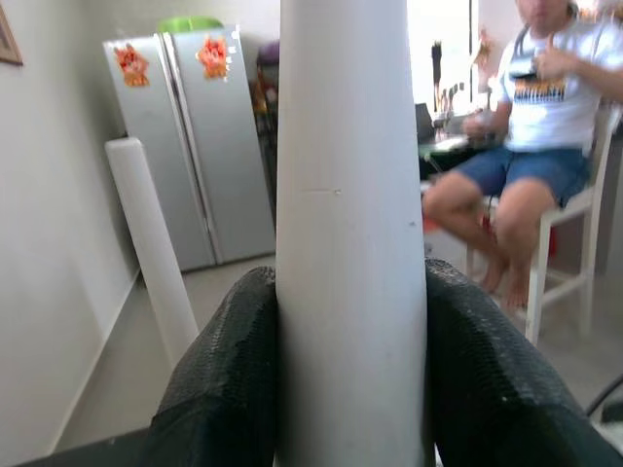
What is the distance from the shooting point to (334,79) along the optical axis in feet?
0.24

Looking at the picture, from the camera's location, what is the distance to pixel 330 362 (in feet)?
0.23

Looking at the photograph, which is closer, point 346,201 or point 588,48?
point 346,201

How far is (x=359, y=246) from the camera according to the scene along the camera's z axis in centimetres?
7.2

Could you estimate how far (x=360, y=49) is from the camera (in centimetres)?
7.4

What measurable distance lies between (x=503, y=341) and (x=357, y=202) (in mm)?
34

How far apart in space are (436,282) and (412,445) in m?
0.03

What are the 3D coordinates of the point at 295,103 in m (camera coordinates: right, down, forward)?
(-0.004, -0.025, 0.078)

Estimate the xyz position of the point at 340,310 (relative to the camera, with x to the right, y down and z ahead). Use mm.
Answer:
(5, 15, 72)

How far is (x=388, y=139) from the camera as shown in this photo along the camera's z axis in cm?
7.5

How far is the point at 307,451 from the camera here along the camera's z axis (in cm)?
7.2

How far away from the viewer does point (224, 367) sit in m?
0.06

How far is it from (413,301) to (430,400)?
1.9 centimetres

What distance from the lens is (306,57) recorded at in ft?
0.25

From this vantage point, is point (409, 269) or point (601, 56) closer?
point (409, 269)
